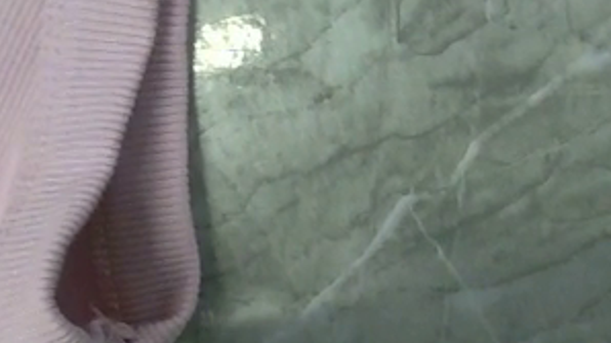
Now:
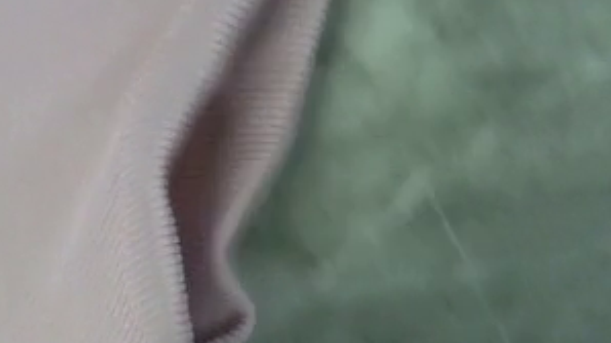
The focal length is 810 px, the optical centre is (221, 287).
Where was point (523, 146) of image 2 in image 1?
[514, 156]
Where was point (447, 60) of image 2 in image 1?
[417, 69]
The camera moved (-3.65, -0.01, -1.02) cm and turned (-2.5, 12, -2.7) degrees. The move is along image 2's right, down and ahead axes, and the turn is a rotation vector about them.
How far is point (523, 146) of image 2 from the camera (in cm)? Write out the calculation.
Same point in image 1: (514, 156)
Lens distortion: small
With the camera's turn undone = (514, 156) rotated by (2.5, -12, 2.7) degrees = (341, 137)
Disparity in x = 341 - 523 = -182 px
Pixels from centre = 341 - 221 = 120 px
Depth = (focal length × move right - pixels from centre × move ahead) / disparity = (810 × (-3.65) - 120 × (-1.02)) / (-182) = (-2956.5 - (-122.4)) / (-182) = -2834.1 / (-182) = 15.6 cm
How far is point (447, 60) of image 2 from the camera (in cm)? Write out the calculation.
Same point in image 1: (417, 69)
Lens distortion: small
With the camera's turn undone = (417, 69) rotated by (2.5, -12, 2.7) degrees = (256, 43)
Disparity in x = 256 - 447 = -191 px
Pixels from centre = 256 - 221 = 35 px
Depth = (focal length × move right - pixels from centre × move ahead) / disparity = (810 × (-3.65) - 35 × (-1.02)) / (-191) = (-2956.5 - (-35.7)) / (-191) = -2920.8 / (-191) = 15.3 cm
